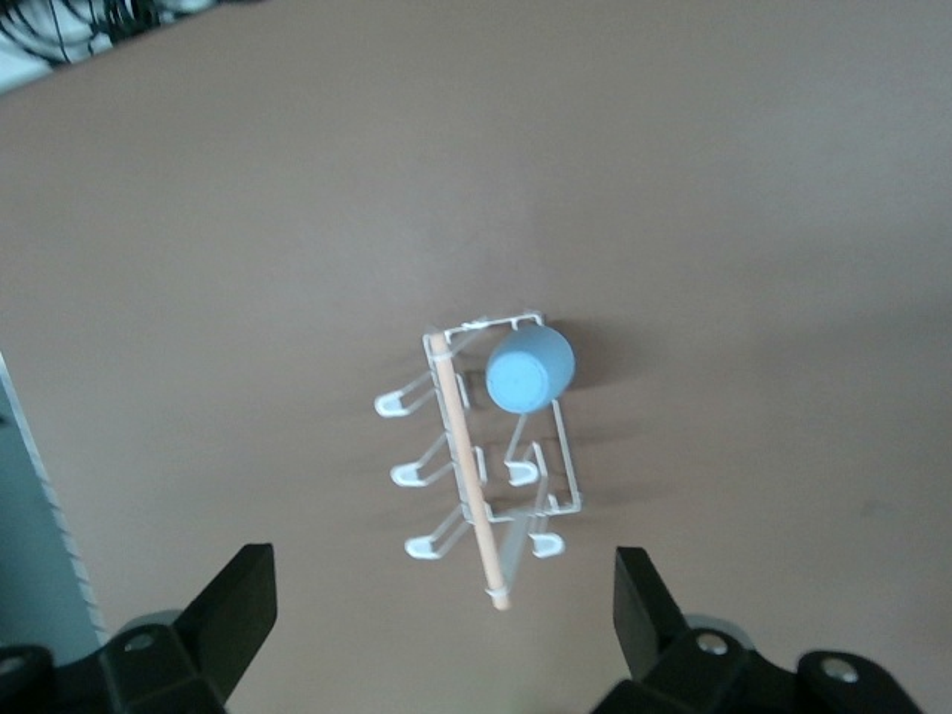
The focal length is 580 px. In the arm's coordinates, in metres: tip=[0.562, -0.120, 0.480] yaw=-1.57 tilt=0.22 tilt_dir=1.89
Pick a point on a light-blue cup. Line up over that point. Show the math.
Light-blue cup: pixel (530, 368)
Spot straight below the gripper: (548, 378)
Gap right in the picture ≈ -0.015 m
Gap up in the picture ≈ 0.008 m
Picture right, in the arm's axes = (cos(yaw), sin(yaw)) = (cos(-1.57), sin(-1.57)) = (0.001, -1.000)
Picture up, in the arm's axes = (-sin(yaw), cos(yaw)) = (1.000, 0.001)
Move = gap right * picture right + gap up * picture up = -0.015 * (0.001, -1.000) + 0.008 * (1.000, 0.001) = (0.008, 0.015) m
Target = tip + move = (0.562, -0.120) + (0.008, 0.015) = (0.570, -0.105) m
Length of the move = sqrt(0.008^2 + 0.015^2) = 0.017 m
Lined up before the move (within 0.02 m)? 0.017 < 0.02, so yes
